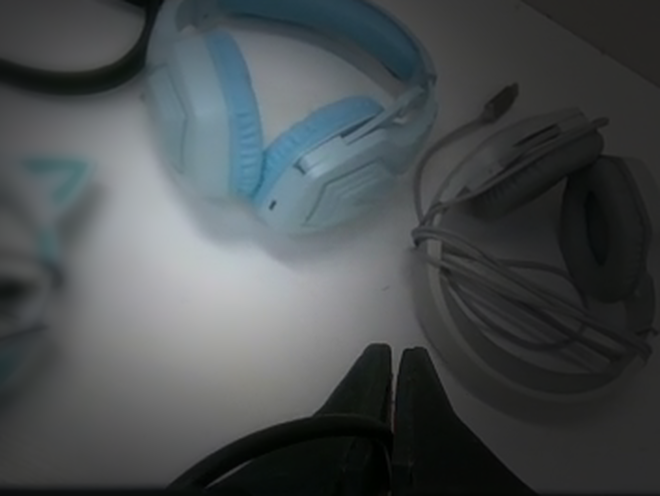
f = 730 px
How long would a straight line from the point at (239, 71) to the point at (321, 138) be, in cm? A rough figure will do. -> About 6 centimetres, straight-line.
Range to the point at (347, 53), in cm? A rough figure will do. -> The camera is 60 centimetres from the point at (347, 53).
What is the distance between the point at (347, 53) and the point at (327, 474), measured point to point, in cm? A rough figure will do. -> I'd say 55 centimetres.
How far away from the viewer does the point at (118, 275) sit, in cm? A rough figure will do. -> Maybe 48 centimetres.
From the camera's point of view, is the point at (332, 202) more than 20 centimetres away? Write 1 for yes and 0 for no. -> 1
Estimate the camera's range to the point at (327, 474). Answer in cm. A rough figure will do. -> Depth: 8 centimetres.
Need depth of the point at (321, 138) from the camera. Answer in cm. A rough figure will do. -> Approximately 46 centimetres.
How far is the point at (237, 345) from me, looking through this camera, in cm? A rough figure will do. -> I'd say 48 centimetres.
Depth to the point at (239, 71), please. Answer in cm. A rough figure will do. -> The camera is 45 centimetres from the point at (239, 71).
